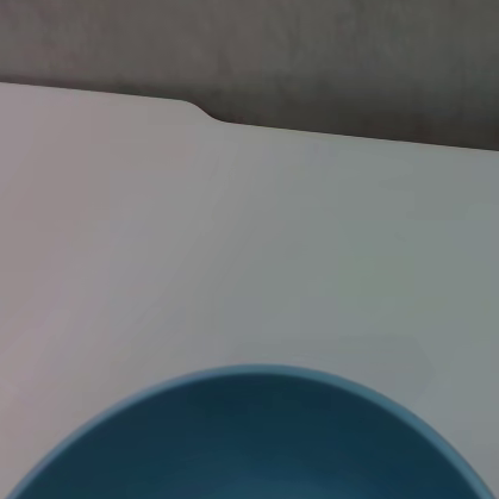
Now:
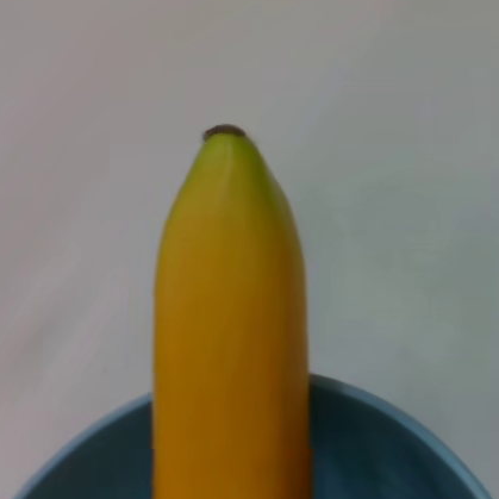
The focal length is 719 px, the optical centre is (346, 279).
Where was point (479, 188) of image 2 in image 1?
[334, 310]
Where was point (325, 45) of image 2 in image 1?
[221, 182]
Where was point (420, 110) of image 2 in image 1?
[294, 243]
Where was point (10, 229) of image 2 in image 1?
out of view
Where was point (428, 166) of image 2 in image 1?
[295, 288]
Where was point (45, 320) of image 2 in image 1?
out of view
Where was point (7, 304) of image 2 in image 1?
out of view
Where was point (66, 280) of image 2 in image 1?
out of view
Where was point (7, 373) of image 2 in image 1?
out of view
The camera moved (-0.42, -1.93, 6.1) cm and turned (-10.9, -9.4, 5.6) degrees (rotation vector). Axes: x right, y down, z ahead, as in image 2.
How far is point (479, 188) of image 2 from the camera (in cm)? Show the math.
Match in image 1: (334, 310)
Lens distortion: small
With the camera's turn undone = (334, 310) rotated by (10.9, 9.4, -5.6) degrees = (450, 167)
Disparity in x = 450 - 479 = -29 px
Pixels from centre = 450 - 346 = 104 px
Depth = (focal length · move right - pixels from centre · move ahead) / disparity = (719 · (-0.42) - 104 · 6.1) / (-29) = (-301.98 - 634.4) / (-29) = -936.38 / (-29) = 32.3 cm
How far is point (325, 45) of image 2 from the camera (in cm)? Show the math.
Match in image 1: (221, 182)
Lens distortion: small
With the camera's turn undone = (221, 182) rotated by (10.9, 9.4, -5.6) degrees = (322, 47)
Disparity in x = 322 - 325 = -3 px, too small to triangulate
Depth ≈ 41.3 cm
